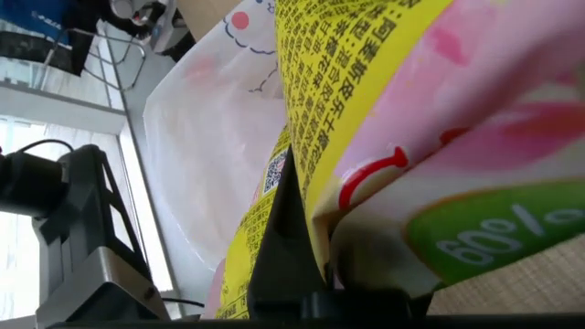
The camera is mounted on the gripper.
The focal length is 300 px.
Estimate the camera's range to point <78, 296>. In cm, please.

The camera sees point <78, 296> at a depth of 34.5 centimetres.

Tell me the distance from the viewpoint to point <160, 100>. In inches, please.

The z-distance from the camera to point <160, 100> is 8.5 inches.

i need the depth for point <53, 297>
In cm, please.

The z-distance from the camera to point <53, 297> is 36.5 centimetres.

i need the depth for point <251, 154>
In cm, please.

The z-distance from the camera to point <251, 154> is 21.3 centimetres.

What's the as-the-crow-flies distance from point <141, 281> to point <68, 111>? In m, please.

distance from point <141, 281> to point <68, 111> is roughly 2.351 metres

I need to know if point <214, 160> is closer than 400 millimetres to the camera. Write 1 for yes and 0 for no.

1

